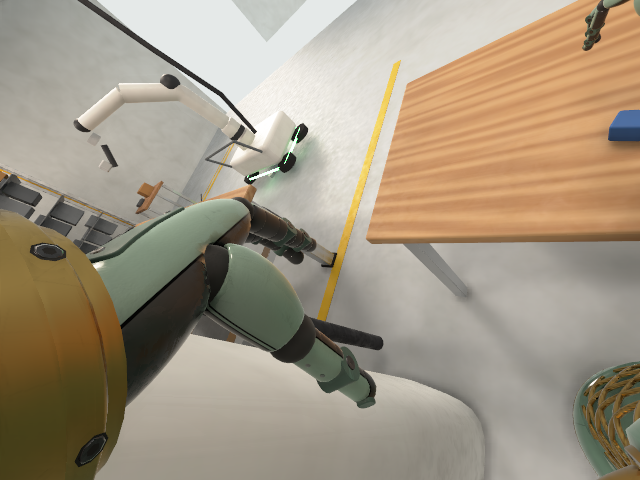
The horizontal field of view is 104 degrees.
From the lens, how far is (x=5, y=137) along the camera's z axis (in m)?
4.749

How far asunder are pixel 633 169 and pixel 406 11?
352.5cm

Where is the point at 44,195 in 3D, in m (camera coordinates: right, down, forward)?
(-5.603, -0.905, 5.086)

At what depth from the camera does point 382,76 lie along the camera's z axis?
2.584 metres

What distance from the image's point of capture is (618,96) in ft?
1.659

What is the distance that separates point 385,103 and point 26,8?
771.6 centimetres

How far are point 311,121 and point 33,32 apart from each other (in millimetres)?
6472

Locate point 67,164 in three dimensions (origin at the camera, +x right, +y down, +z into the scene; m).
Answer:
(-5.379, -1.608, 5.328)

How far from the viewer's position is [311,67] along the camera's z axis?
427.0 centimetres

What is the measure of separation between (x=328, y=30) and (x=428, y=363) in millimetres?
5597

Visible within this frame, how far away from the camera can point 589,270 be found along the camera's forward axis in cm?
94.5

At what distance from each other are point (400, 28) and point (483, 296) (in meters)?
3.103

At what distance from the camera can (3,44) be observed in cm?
475.4

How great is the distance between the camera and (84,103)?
5.535 m

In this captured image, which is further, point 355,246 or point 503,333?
point 355,246

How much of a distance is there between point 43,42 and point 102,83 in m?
1.013

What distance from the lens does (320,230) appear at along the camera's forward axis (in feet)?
6.961

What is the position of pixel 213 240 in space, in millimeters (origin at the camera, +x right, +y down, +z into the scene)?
(-34, 0, 79)

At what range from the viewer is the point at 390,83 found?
7.920ft

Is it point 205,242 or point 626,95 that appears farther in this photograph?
point 626,95

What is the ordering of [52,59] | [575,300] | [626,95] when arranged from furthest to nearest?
[52,59]
[575,300]
[626,95]

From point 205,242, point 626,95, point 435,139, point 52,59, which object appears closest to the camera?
point 205,242

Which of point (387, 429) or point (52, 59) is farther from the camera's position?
point (52, 59)
